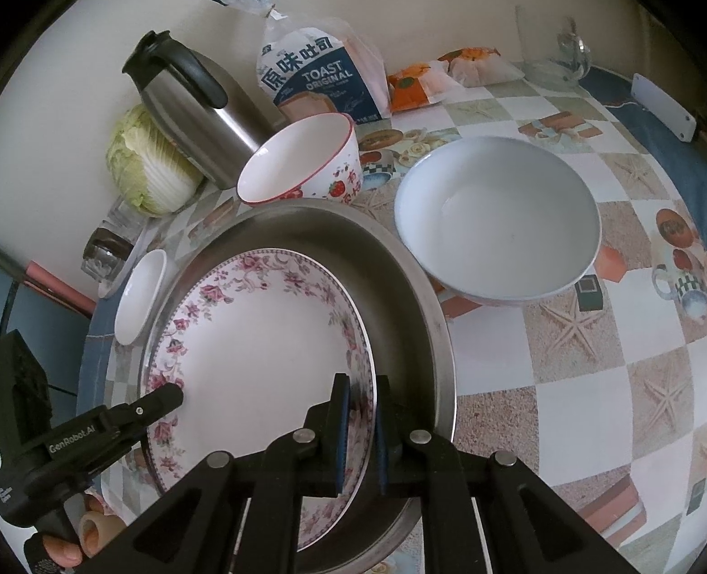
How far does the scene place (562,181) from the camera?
0.119 meters

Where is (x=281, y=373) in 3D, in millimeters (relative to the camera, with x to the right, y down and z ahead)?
(-42, 49, 151)

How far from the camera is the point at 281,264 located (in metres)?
0.159

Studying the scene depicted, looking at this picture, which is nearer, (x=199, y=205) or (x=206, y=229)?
(x=206, y=229)

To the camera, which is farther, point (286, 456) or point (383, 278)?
point (383, 278)

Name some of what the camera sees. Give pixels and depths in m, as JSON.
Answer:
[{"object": "cabbage", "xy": [147, 165], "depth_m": 0.311}, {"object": "wide steel basin", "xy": [396, 279], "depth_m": 0.124}, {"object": "large round white bowl", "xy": [497, 221], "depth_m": 0.151}, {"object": "strawberry-print bowl", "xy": [300, 157], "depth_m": 0.254}, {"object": "steel thermos jug", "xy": [192, 112], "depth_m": 0.261}, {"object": "checkered cloth", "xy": [578, 398], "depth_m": 0.109}]

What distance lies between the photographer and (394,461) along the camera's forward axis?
65mm

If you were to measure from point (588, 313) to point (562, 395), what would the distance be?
5.4cm

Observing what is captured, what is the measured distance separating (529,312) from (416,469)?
0.126m

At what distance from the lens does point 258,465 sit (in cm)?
6.4

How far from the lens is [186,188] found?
0.386 m

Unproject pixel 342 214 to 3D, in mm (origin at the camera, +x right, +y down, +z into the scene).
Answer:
(-6, -40, 149)

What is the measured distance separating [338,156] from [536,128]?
20.6 cm

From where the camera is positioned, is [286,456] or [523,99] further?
[523,99]

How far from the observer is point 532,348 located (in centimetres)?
13.4

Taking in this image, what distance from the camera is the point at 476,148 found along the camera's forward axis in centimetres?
15.1

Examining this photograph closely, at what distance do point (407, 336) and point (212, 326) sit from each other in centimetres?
14.2

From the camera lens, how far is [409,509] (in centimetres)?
7.7
